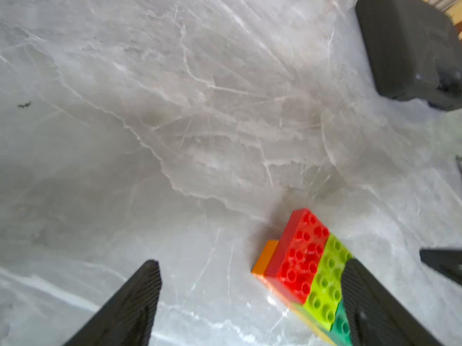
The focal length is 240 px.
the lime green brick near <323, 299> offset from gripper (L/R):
59 mm right
